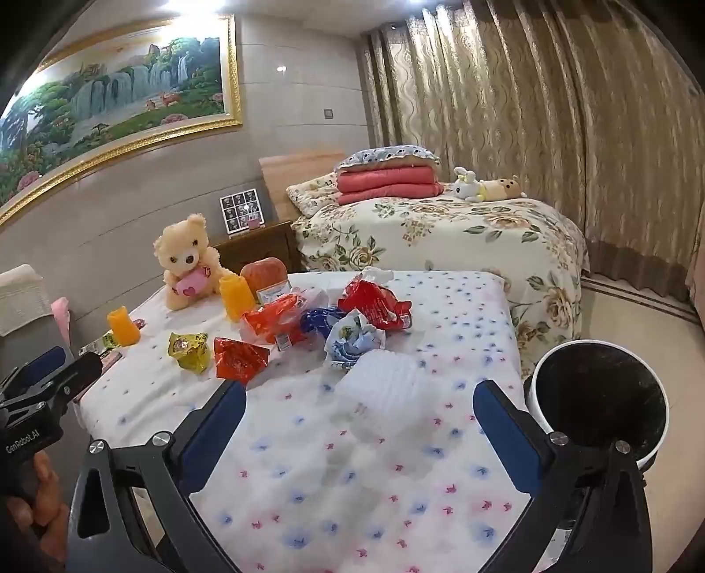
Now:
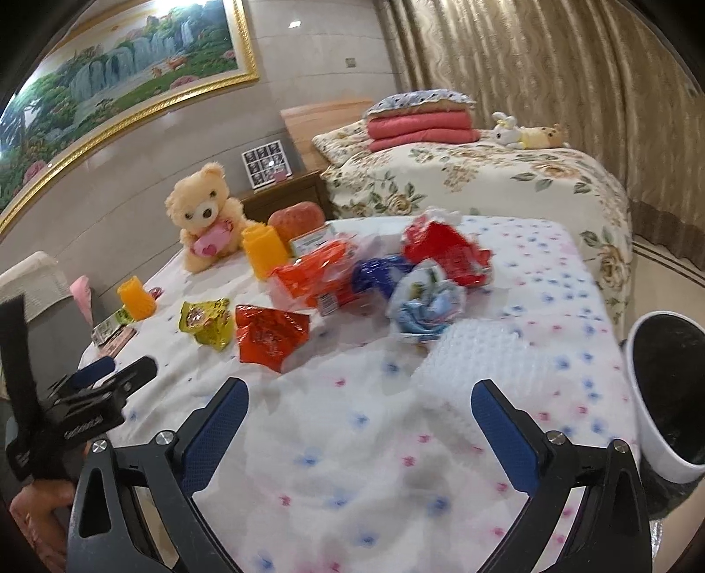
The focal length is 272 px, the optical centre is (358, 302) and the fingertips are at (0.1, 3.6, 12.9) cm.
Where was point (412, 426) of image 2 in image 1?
[335, 425]
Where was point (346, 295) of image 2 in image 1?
[296, 335]
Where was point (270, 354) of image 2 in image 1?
[238, 376]
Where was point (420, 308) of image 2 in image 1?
[346, 345]
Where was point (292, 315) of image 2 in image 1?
[256, 348]
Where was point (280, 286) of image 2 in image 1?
[247, 326]
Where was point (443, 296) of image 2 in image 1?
[365, 336]
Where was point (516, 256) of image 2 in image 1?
[440, 305]
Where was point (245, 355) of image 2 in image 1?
[221, 374]
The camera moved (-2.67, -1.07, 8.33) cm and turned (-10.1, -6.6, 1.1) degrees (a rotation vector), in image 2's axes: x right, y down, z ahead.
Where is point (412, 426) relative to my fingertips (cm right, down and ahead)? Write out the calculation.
Match in image 1: (335, 425)
Lens distortion: small
Without the rotation = (335, 425) rotated by (10.1, 6.6, -1.1) degrees = (369, 371)
Shift in y = 371 - 426 = -55 px
Pixels from centre = 371 - 302 = 69 px
Depth = (focal length * move down - pixels from centre * move ahead) / shift = (272 * (-1.07) - 69 * 8.33) / (-55) = (-291.04 - 574.77) / (-55) = -865.81 / (-55) = 15.7 cm
Right of the camera: about 3.4 cm
Down from the camera: about 7.9 cm
From the fingertips = (right, down, depth) - fingertips = (3.4, 7.9, 15.7) - (0.1, 3.6, 12.9) = (3.3, 4.3, 2.8) cm
Would closing now pinch that exact spot? no
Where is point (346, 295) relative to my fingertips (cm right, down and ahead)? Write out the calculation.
Match in image 1: (296, 335)
Lens distortion: too large to triangulate
Depth by eye: about 26.4 cm
Right of the camera = (x - centre x) * depth / focal length = (346 - 358) * 26.4 / 272 = -1.2 cm
Down from the camera = (y - centre y) * depth / focal length = (295 - 302) * 26.4 / 272 = -0.7 cm
From the fingertips = (right, down, depth) - fingertips = (-1.2, -0.7, 26.4) - (0.1, 3.6, 12.9) = (-1.3, -4.3, 13.5) cm
Would closing now pinch that exact spot? no
